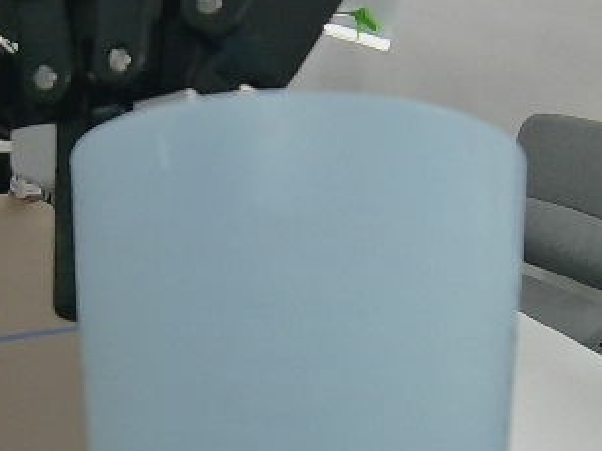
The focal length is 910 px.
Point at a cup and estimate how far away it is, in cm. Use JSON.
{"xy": [299, 257], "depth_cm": 12.3}
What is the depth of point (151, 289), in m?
0.130
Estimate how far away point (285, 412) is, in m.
0.124
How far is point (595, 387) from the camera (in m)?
1.262
